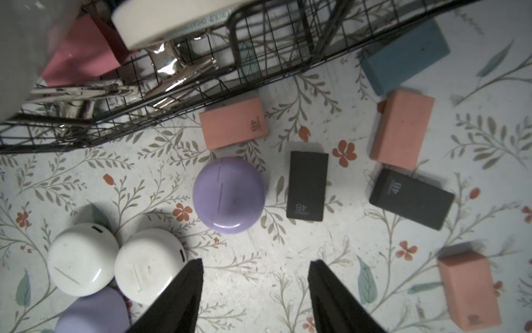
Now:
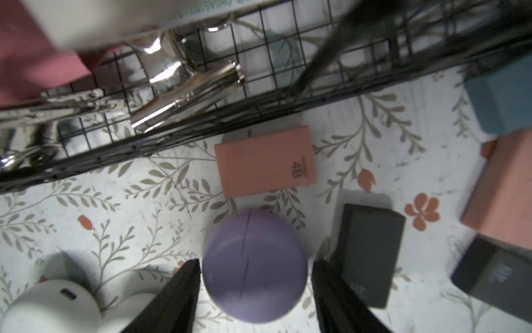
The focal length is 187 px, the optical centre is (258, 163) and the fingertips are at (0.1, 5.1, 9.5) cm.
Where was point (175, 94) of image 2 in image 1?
[173, 80]
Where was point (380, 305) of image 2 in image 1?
[319, 219]
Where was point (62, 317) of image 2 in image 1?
[95, 243]
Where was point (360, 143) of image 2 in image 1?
[298, 108]
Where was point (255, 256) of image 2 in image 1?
[227, 182]
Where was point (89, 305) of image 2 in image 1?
[112, 240]
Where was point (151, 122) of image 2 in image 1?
[157, 99]
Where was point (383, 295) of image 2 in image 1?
[319, 211]
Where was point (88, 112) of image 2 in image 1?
[114, 94]
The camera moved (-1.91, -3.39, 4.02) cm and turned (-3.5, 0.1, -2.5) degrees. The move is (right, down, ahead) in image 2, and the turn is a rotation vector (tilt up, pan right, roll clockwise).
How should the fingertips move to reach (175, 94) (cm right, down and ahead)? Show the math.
In image 1: (173, 80)
Lens distortion: small, but non-square pixels can throw off triangulation
Depth: about 7.9 cm
Right of the camera: about -3.5 cm
Down from the camera: about -2.7 cm
From the fingertips = (right, down, depth) - fingertips = (-3.5, -2.7, 7.9) - (0.1, 5.1, 9.5) = (-3.6, -7.8, -1.6) cm
Between the fingers? no
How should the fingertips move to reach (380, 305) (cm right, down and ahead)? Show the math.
In image 1: (319, 219)
Lens distortion: small
With the camera's turn undone = (319, 219) rotated by (3.5, -0.1, 2.5) degrees = (315, 209)
Parallax in y = 209 - 305 = -96 px
Pixels from centre = 209 - 163 = 46 px
Depth = (focal length * move down - pixels from centre * move ahead) / parallax = (187 * (-3.39) - 46 * 4.02) / (-96) = (-633.93 - 184.92) / (-96) = -818.85 / (-96) = 8.5 cm
Right of the camera: about 5.6 cm
Down from the camera: about 6.1 cm
From the fingertips = (right, down, depth) - fingertips = (5.6, 6.1, 8.5) - (0.1, 5.1, 9.5) = (5.5, 1.0, -1.0) cm
Between the fingers? no
